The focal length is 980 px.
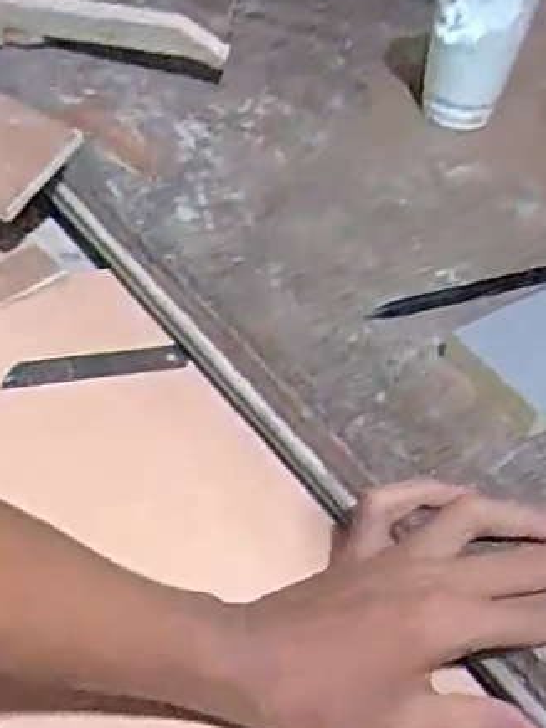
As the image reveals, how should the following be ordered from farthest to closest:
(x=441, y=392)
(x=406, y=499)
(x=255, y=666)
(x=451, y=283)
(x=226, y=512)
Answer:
1. (x=226, y=512)
2. (x=451, y=283)
3. (x=441, y=392)
4. (x=406, y=499)
5. (x=255, y=666)

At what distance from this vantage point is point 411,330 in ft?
1.67

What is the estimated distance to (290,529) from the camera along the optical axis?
61.8 cm

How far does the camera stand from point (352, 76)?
0.69m

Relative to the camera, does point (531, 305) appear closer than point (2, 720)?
No

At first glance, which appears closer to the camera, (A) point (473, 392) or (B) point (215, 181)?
(A) point (473, 392)

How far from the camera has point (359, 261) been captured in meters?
0.55

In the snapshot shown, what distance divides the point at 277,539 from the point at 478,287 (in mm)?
204

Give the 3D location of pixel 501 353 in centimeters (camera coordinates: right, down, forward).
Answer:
(11.1, -0.4, 49.7)

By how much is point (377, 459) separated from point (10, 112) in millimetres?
316

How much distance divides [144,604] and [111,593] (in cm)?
1.5

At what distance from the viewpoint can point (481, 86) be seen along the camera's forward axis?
2.074 feet

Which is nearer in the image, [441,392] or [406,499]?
[406,499]

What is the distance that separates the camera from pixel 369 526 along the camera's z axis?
429 mm

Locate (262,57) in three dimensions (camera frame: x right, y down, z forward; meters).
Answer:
(-0.009, -0.203, 0.697)

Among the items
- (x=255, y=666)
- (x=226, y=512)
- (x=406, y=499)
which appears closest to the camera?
(x=255, y=666)

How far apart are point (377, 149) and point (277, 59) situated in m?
0.12

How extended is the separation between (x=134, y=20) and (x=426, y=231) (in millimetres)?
228

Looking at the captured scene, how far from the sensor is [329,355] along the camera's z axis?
19.38 inches

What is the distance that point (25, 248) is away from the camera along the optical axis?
1.999 feet

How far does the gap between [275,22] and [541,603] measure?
1.603 ft

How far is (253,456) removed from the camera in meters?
0.59

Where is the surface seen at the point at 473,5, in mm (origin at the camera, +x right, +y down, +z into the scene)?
(112, -201, 603)
